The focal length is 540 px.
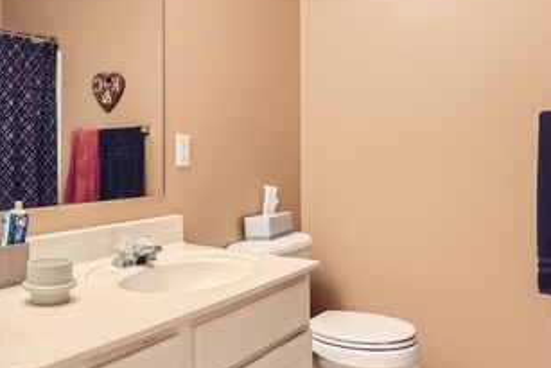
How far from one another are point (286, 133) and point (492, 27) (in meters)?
0.99

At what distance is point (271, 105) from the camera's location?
2.57 meters

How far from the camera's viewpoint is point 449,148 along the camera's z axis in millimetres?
2531

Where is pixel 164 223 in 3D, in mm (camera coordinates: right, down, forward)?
(-399, 138, 1893)

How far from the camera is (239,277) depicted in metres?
1.60

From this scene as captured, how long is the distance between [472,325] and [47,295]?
6.46 ft

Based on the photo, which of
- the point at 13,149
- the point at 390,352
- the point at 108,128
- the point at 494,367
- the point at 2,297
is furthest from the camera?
the point at 494,367

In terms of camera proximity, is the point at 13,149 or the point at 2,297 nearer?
the point at 2,297

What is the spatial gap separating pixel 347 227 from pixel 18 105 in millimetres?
1762

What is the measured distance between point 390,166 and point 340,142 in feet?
0.88

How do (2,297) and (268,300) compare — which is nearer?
(2,297)

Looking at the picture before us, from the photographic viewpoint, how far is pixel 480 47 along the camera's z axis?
96.6 inches

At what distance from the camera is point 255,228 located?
2343 mm

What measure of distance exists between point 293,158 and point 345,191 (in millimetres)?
299

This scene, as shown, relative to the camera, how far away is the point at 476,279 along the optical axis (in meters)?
2.52

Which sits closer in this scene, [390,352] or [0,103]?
[0,103]

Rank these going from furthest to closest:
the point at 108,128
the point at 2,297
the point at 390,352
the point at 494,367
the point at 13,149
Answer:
1. the point at 494,367
2. the point at 390,352
3. the point at 108,128
4. the point at 13,149
5. the point at 2,297

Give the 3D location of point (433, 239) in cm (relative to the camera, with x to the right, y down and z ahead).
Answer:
(69, 24, 259)

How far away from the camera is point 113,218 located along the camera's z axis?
1730 millimetres

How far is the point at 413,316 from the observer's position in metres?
2.66

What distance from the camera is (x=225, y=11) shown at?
2200 mm

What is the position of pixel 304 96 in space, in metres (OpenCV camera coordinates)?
(0.14, -0.46, 2.83)

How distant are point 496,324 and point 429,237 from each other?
17.1 inches
